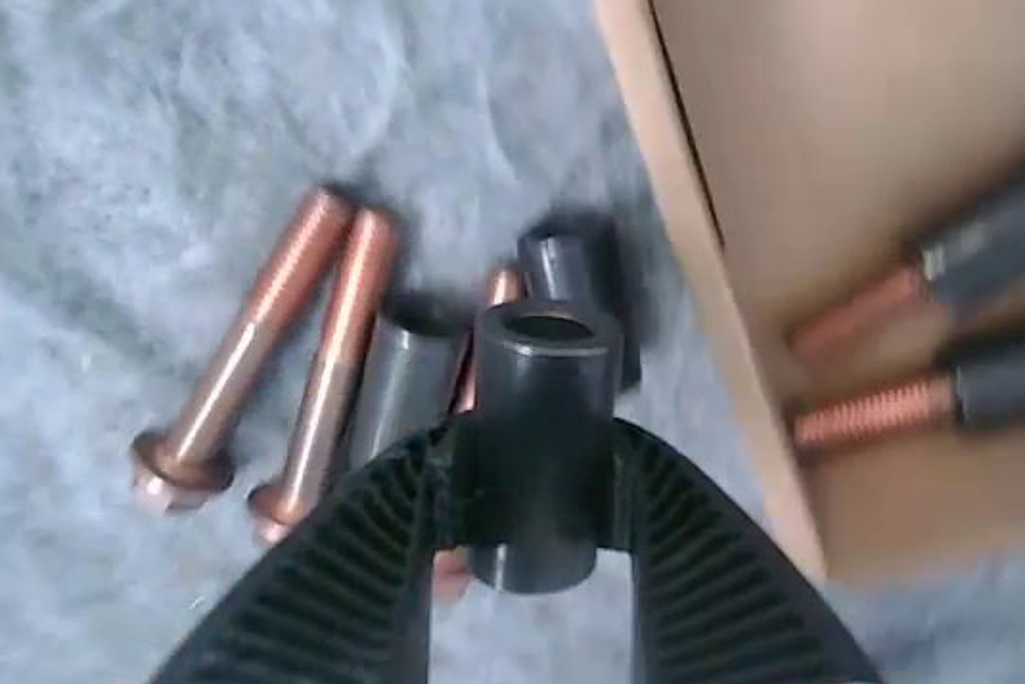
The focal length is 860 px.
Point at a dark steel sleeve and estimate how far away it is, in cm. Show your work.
Position in the image: (537, 435)
Opposite edges: (526, 593), (550, 301)
Apparent size = √((550 − 526)² + (593 − 301)²) = 293 px
True size ≈ 4.0 cm
Distance = focal length × true size ÷ apparent size = 860 × 4.0 ÷ 293 = 11.7 cm
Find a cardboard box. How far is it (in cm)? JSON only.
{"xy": [832, 83], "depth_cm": 15.4}
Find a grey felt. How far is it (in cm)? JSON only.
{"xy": [219, 25], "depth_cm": 15.3}
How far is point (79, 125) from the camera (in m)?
0.161
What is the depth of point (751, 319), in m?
0.171
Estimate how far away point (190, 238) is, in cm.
17.0
